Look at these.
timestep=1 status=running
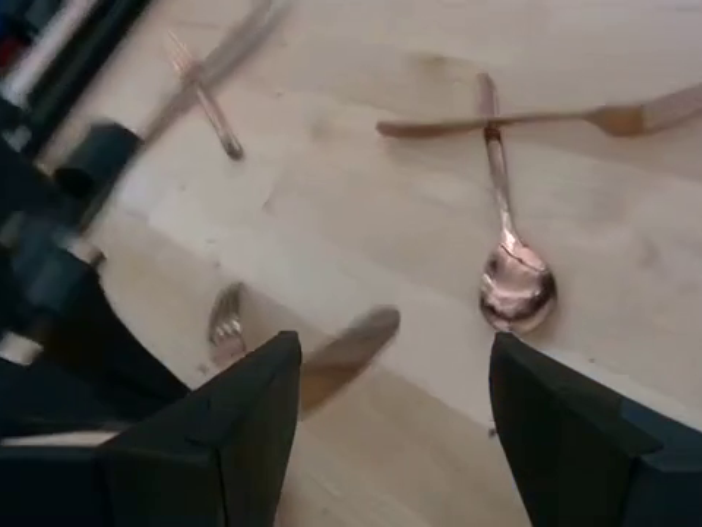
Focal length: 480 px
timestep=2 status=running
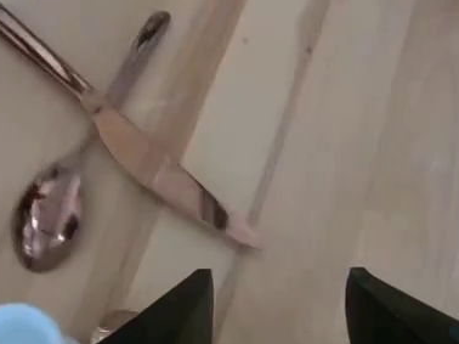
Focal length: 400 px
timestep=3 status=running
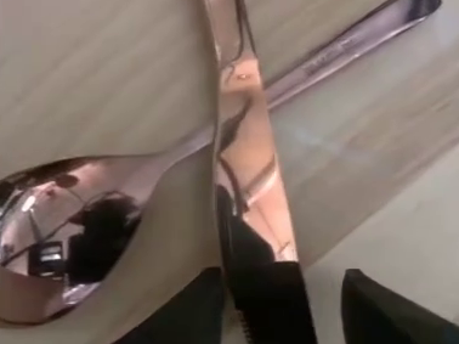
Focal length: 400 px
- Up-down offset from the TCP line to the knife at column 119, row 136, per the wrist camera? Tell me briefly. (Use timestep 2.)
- Move 2.3 cm up.
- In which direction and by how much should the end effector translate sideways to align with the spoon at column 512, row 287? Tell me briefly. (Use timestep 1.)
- That's 6.8 cm to the right.
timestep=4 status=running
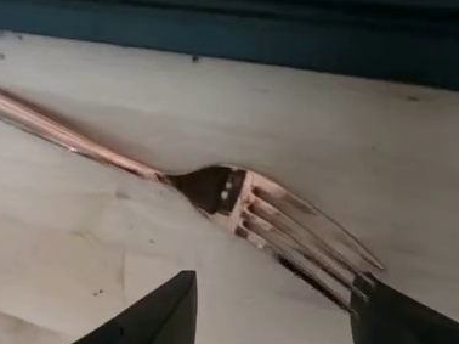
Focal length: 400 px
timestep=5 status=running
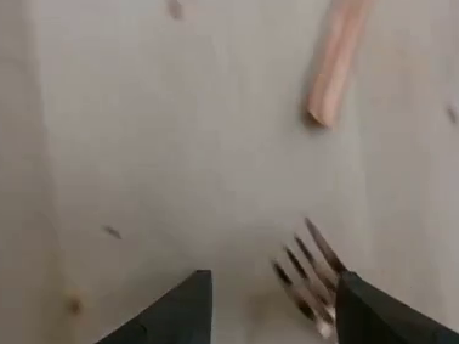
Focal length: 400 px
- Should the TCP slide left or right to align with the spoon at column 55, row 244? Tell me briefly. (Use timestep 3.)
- Left, judging by the image.
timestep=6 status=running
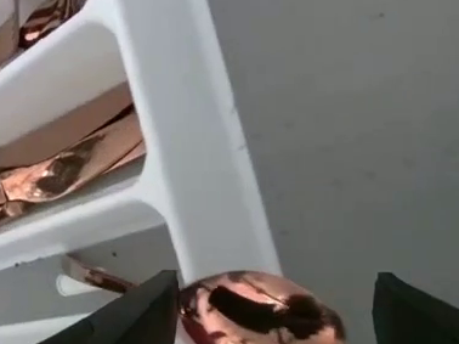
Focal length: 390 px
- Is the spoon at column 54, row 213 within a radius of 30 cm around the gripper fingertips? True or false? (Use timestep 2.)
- true
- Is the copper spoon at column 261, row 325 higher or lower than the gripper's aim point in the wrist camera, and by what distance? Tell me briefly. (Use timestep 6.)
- Nudge it 1.3 cm down.
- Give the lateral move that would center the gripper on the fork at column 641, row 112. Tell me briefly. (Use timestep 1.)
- Should be 13.4 cm to the right.
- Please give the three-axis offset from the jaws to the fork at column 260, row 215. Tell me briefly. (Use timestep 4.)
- 0.4 cm to the left, 1.5 cm up and 1.3 cm forward in the gripper frame.
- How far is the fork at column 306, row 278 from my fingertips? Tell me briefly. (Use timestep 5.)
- 1.3 cm in a straight line.
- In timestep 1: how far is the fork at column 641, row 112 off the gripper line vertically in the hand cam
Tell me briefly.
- Go 4.5 cm up.
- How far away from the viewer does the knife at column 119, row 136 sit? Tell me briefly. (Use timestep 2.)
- I'd say 20.7 cm.
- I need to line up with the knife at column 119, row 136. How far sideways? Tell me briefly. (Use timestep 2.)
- 7.2 cm to the left, approximately.
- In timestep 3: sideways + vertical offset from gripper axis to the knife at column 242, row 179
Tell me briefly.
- That's 0.9 cm to the left and 3.3 cm up.
